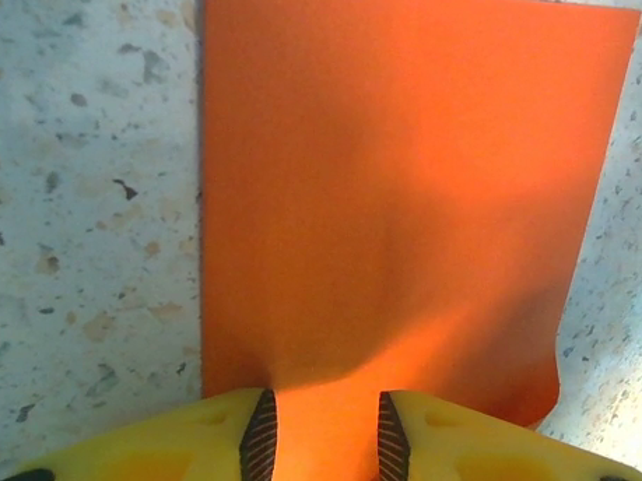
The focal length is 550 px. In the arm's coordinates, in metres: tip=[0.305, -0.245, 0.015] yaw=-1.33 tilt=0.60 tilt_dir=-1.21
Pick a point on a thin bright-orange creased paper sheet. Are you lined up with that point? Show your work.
Thin bright-orange creased paper sheet: at (406, 139)
Where the gripper would land if lowered vertically: (307, 395)
Error right in the picture ≈ 0.019 m
Error up in the picture ≈ 0.045 m
Picture right, in the arm's axes = (cos(yaw), sin(yaw)) = (cos(-1.33), sin(-1.33)) = (0.238, -0.971)
Picture up, in the arm's axes = (-sin(yaw), cos(yaw)) = (0.971, 0.238)
Move = error right * picture right + error up * picture up = 0.019 * (0.238, -0.971) + 0.045 * (0.971, 0.238) = (0.048, -0.008) m
Goal = tip + move = (0.305, -0.245) + (0.048, -0.008) = (0.353, -0.253) m
Length of the move = sqrt(0.048^2 + (-0.008)^2) = 0.049 m
Lined up (within 0.02 m)? 0.049 >= 0.02, so no
